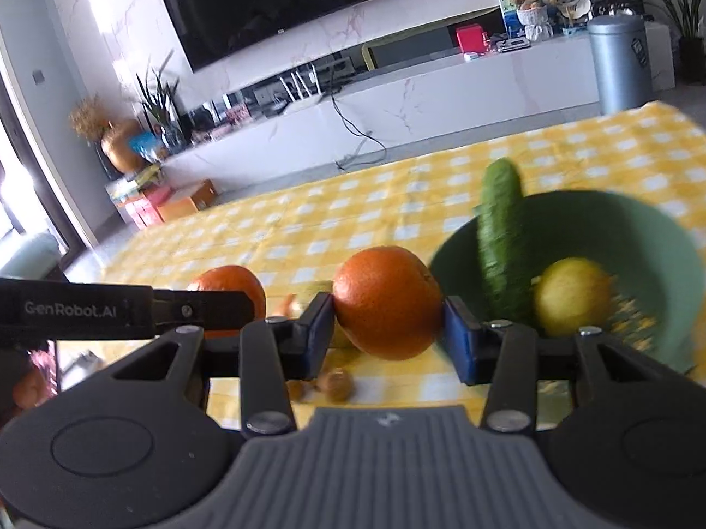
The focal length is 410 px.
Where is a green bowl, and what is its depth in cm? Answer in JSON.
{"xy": [655, 262], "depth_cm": 26.7}
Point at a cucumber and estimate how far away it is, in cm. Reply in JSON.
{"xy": [500, 212], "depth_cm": 30.1}
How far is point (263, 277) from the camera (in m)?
0.519
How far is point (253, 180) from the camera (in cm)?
214.0
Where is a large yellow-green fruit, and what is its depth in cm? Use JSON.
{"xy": [573, 293], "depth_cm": 26.1}
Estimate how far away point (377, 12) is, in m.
1.850
